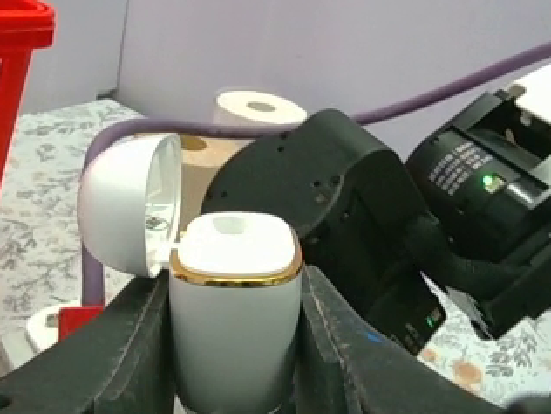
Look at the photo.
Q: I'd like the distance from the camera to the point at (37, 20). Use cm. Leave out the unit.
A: 44.1
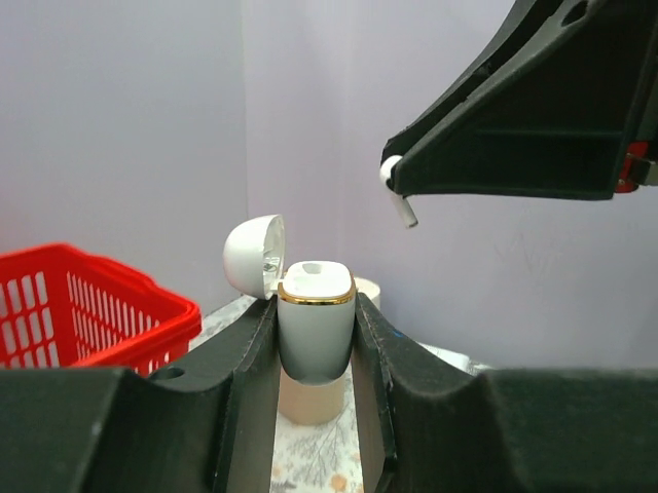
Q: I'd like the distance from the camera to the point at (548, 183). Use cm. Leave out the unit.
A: 15.2
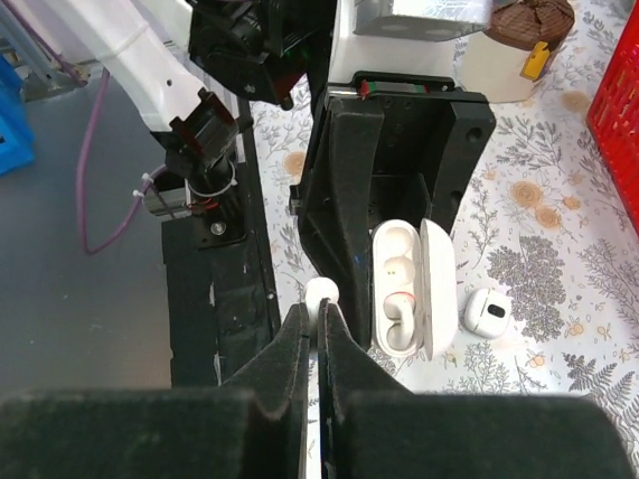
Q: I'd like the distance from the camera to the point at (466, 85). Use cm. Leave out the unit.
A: 64.2
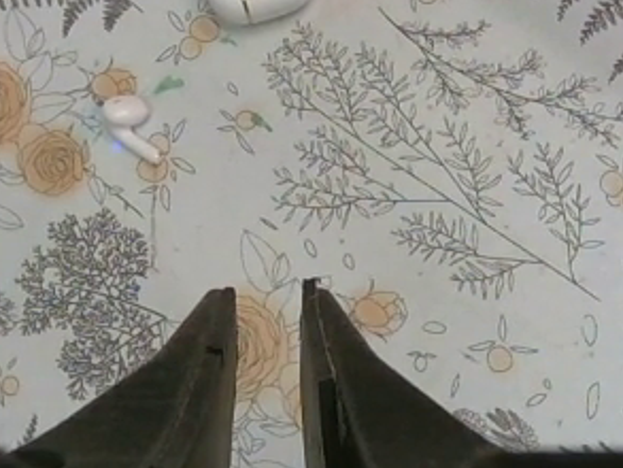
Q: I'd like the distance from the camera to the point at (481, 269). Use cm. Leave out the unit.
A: 31.2
